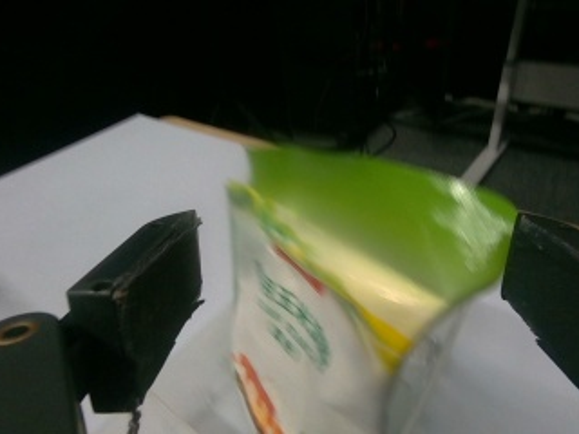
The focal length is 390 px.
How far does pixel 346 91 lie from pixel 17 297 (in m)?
1.490

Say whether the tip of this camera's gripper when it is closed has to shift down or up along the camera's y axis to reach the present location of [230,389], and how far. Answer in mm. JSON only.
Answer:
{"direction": "down", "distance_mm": 116}

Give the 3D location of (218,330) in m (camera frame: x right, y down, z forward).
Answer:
(-0.058, 0.093, 0.326)

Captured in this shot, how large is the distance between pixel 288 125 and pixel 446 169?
2.235 feet

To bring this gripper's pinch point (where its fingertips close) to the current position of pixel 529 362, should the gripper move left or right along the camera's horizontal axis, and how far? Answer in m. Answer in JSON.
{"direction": "right", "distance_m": 0.155}

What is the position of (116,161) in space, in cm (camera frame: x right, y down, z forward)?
(-25.4, -8.2, 59.6)

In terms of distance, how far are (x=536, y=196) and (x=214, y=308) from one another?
1399 millimetres

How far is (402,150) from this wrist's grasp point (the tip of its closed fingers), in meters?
1.719

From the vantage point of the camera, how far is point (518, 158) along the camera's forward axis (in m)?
1.561

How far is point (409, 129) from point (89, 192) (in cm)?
164.7

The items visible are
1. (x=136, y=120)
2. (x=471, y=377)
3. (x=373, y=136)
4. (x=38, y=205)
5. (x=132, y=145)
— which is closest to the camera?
(x=471, y=377)

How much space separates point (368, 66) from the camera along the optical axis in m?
1.787

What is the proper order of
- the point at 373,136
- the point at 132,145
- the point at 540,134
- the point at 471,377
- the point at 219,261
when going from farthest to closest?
the point at 373,136 → the point at 540,134 → the point at 132,145 → the point at 219,261 → the point at 471,377

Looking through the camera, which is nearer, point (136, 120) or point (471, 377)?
point (471, 377)

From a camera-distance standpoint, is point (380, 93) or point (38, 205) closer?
point (38, 205)

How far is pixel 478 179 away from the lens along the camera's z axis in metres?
1.448

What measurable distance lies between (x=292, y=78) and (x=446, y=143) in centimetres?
74.6

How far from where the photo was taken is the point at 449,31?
1.391 meters

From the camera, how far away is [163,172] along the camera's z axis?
551mm

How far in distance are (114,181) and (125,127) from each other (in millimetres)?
193

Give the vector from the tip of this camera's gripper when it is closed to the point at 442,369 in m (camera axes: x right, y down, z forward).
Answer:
(0.095, 0.104, 0.164)

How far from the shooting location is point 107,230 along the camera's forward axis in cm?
46.0

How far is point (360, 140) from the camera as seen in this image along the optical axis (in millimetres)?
1869

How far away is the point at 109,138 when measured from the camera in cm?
67.3

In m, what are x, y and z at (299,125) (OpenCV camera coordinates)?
(0.046, -0.396, 1.705)

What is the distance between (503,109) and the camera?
4.885ft

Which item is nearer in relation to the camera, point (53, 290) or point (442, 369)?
point (442, 369)
